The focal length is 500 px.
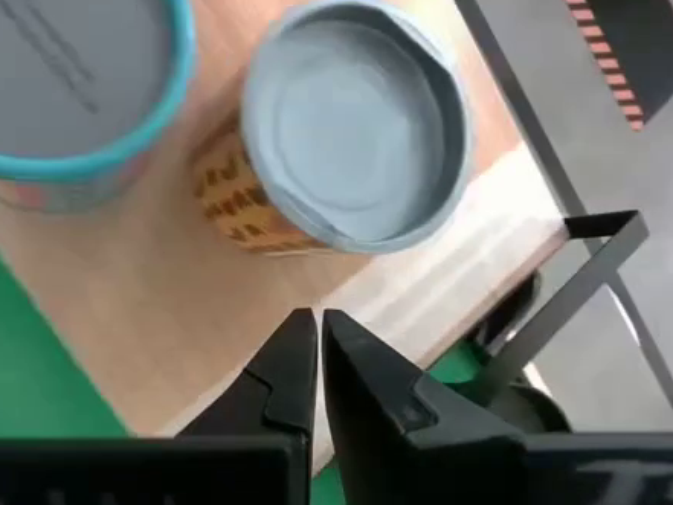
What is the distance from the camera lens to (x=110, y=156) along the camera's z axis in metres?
0.096

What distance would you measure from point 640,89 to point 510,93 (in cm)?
60.6

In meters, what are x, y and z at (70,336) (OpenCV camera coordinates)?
(-0.081, 0.026, 0.142)

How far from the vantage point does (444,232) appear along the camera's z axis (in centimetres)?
20.8

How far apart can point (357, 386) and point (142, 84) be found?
0.076m

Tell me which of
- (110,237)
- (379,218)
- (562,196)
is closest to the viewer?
(379,218)

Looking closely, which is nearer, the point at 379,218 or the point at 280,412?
the point at 280,412

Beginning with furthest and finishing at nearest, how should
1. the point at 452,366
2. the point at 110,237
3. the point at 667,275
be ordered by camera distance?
the point at 667,275 > the point at 452,366 > the point at 110,237

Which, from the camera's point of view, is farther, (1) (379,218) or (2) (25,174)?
(1) (379,218)

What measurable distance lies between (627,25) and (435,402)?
2170 millimetres

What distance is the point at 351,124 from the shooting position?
125 millimetres

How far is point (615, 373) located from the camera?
5.834 feet

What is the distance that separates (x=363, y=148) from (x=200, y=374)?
9.4 centimetres

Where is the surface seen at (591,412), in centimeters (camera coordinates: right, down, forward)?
(82.4, 52.3, 171.2)

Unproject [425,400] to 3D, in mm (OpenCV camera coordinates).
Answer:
(12, 20, 68)

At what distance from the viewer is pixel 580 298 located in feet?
0.642

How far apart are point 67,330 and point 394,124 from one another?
112 mm

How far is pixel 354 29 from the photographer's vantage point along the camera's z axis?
0.412ft

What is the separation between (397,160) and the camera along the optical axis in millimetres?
130

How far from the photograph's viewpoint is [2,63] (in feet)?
0.293

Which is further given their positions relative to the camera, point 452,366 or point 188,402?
point 452,366

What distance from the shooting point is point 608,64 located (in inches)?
69.62

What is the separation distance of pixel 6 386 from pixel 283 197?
0.772ft
